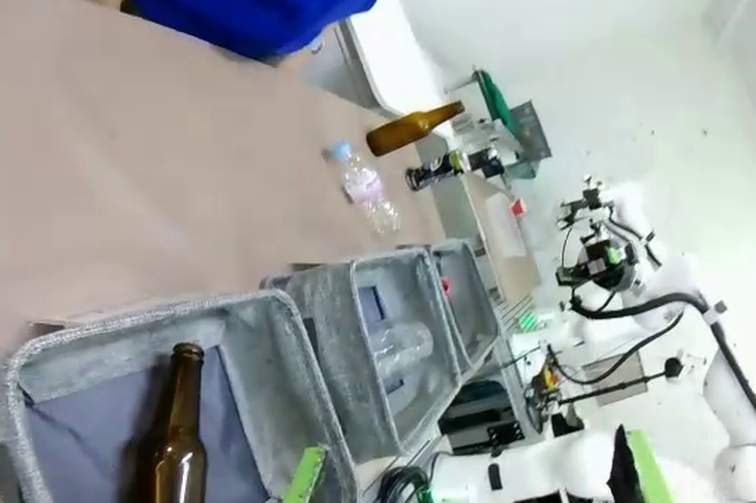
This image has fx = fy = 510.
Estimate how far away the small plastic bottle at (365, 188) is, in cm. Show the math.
Actual span ≈ 5.6 cm
Opposite edges: (349, 197), (380, 181)
Apparent span = sqrt((380 - 349)^2 + (197 - 181)^2) = 35 px
Depth = focal length * actual span / apparent span = 510 * 5.6 / 35 = 81.6 cm
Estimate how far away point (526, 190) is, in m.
3.51
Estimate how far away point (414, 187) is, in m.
1.07
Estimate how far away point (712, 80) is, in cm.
277.4
